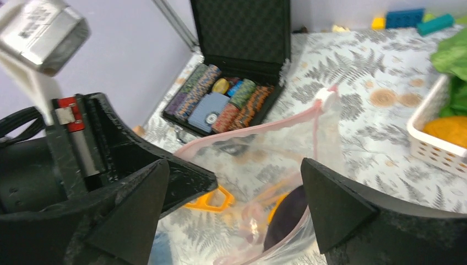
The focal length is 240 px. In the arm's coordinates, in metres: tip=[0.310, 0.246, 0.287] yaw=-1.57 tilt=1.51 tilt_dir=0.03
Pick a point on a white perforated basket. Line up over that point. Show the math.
White perforated basket: pixel (440, 153)
Going straight down, the gripper lands at: (323, 247)
Error right in the picture ≈ 0.172 m
Error up in the picture ≈ 0.086 m
Picture right, in the arm's axes = (cos(yaw), sin(yaw)) = (cos(-1.57), sin(-1.57)) = (0.001, -1.000)
Picture up, in the arm's axes = (-sin(yaw), cos(yaw)) = (1.000, 0.001)
Move = error right × picture right + error up × picture up = 0.172 × (0.001, -1.000) + 0.086 × (1.000, 0.001) = (0.086, -0.172) m
Target = tip + move = (0.310, 0.246) + (0.086, -0.172) = (0.396, 0.074) m
Distance to move = √(0.086² + (-0.172)²) = 0.192 m
Already lined up (within 0.02 m)? 0.192 ≥ 0.02, so no
